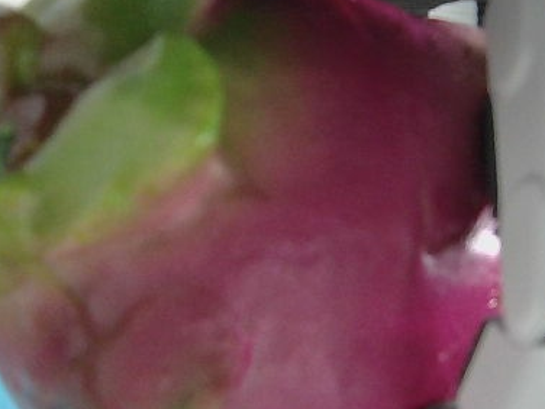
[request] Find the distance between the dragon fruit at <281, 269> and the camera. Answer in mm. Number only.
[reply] 85
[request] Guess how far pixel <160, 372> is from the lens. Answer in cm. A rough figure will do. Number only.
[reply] 9
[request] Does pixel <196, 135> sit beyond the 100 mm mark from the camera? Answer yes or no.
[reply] no
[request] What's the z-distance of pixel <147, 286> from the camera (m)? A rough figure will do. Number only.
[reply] 0.09
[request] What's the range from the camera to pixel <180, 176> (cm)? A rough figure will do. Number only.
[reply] 8
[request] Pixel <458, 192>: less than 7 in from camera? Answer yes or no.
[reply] yes
